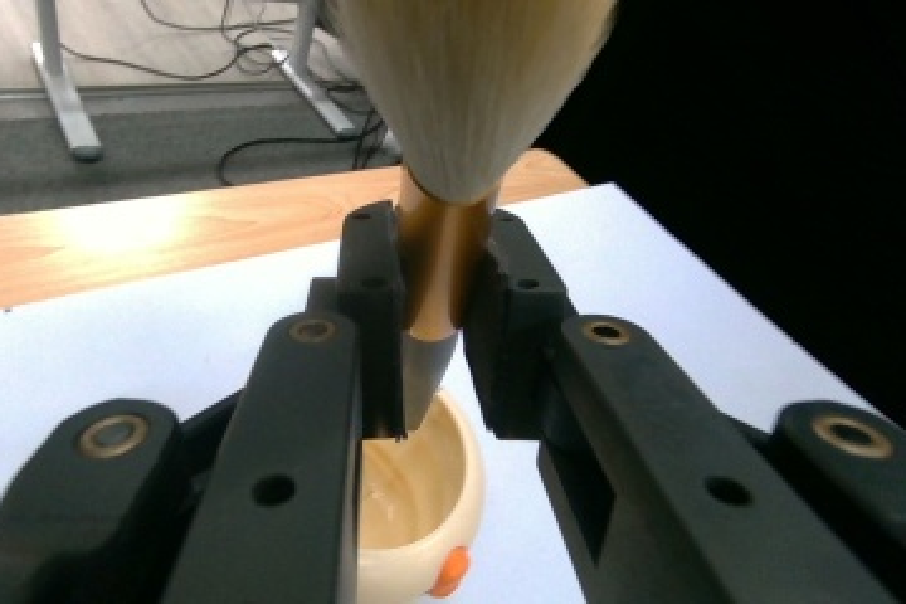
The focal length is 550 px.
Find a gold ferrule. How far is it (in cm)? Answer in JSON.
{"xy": [444, 230], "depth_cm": 9.3}
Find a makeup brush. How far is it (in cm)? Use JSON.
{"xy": [469, 66], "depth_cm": 7.0}
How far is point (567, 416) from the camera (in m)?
0.083
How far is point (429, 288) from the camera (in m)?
0.102
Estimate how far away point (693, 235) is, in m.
1.028
